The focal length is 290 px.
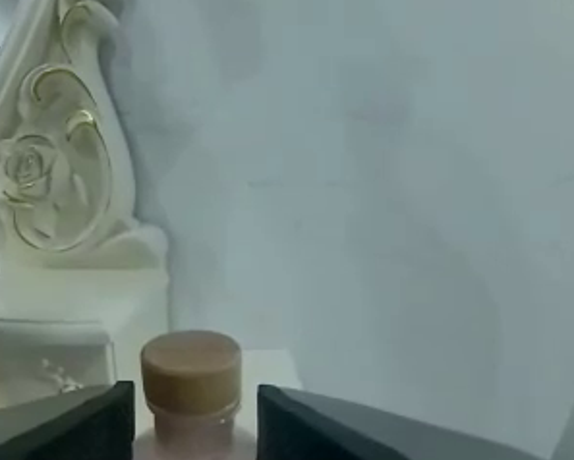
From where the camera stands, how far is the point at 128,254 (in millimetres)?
222

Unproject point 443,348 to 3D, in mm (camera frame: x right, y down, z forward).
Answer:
(180, 128, 315)

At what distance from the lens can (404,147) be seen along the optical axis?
0.979 ft

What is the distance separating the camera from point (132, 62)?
0.812 ft

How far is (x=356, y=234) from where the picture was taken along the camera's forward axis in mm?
293

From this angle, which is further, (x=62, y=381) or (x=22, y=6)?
(x=22, y=6)

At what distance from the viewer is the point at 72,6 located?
0.188 meters

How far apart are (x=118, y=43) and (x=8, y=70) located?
0.389 ft

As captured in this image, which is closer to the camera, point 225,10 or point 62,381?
point 62,381

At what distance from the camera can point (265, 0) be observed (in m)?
0.267

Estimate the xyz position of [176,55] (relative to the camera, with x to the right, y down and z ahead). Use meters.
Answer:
(-0.101, -0.180, 0.255)

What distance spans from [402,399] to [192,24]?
463 mm

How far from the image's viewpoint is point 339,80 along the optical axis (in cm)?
28.5

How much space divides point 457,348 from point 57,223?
445mm

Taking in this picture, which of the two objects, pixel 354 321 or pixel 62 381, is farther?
pixel 354 321

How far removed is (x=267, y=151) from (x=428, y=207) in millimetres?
172

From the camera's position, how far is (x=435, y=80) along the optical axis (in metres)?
0.303

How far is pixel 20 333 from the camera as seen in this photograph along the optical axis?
10.8 cm

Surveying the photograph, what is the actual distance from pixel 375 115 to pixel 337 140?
0.050 meters

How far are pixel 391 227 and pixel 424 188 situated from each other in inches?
2.12

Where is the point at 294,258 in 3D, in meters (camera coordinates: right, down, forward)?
(0.008, 0.027, 0.284)
